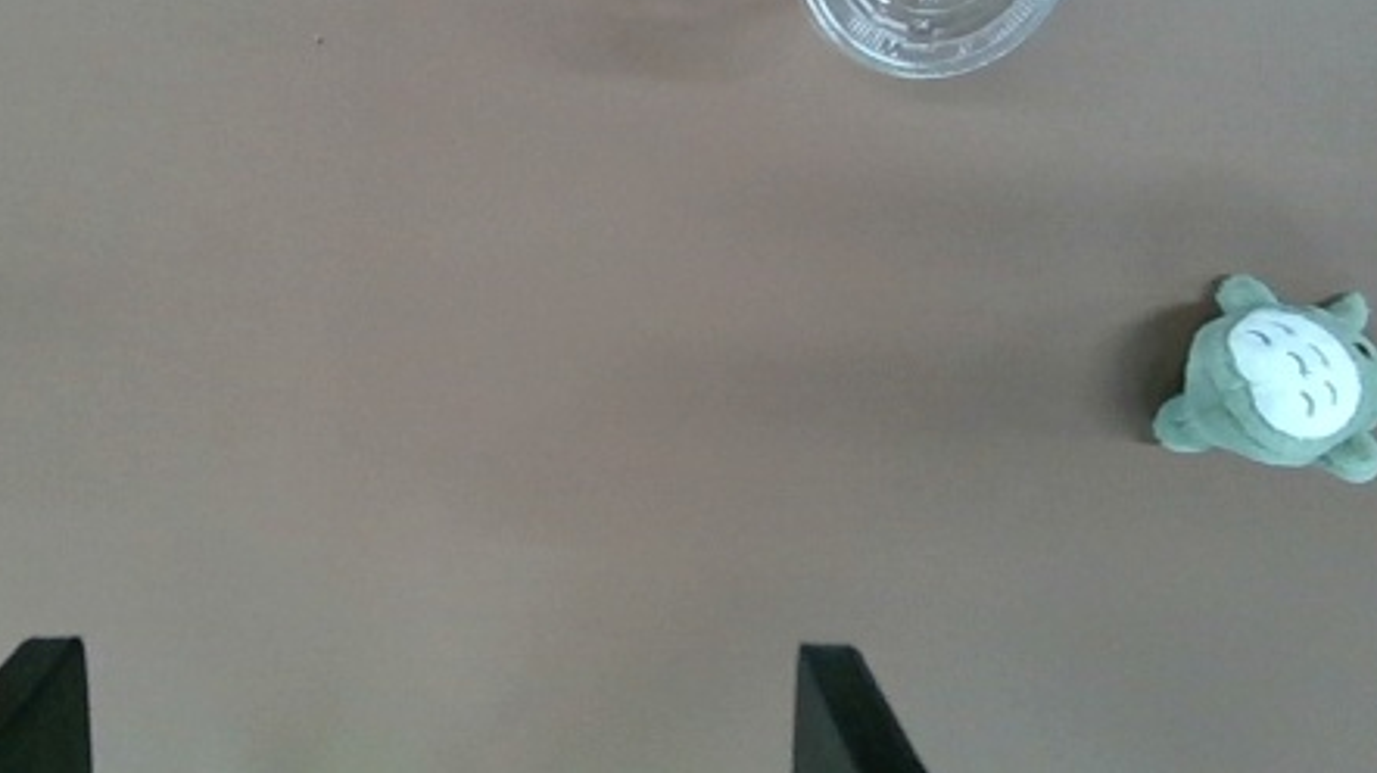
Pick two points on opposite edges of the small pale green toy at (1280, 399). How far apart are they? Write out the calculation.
Real size ≈ 7.5 cm
Edge pixels: (1269, 464), (1297, 307)
Size in pixels = √((1297 - 1269)² + (464 - 307)²) = 159 px
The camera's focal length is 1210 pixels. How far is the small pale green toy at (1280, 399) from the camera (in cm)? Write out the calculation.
Distance = focal length · real size / size in pixels = 1210 · 7.5 / 159 = 57.1 cm
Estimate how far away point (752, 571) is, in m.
0.654
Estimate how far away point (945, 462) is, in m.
0.634
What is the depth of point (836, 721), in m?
0.128
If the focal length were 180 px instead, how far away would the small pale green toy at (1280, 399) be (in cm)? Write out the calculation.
Distance = focal length · real size / size in pixels = 180 · 7.5 / 159 = 8.5 cm
